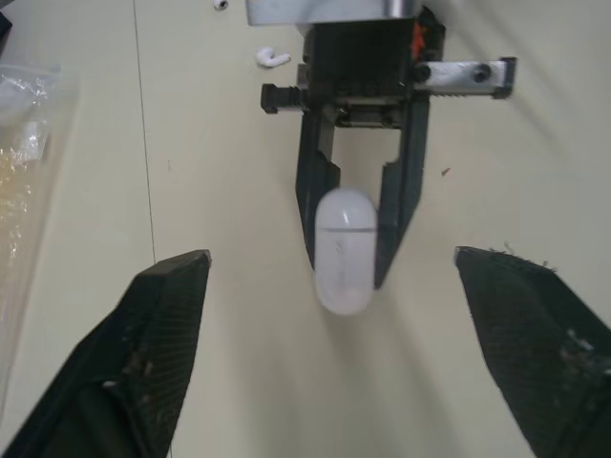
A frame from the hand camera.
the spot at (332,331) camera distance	22 centimetres
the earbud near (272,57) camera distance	33 centimetres
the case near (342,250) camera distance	13 centimetres
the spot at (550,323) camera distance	6 centimetres
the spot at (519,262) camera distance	8 centimetres
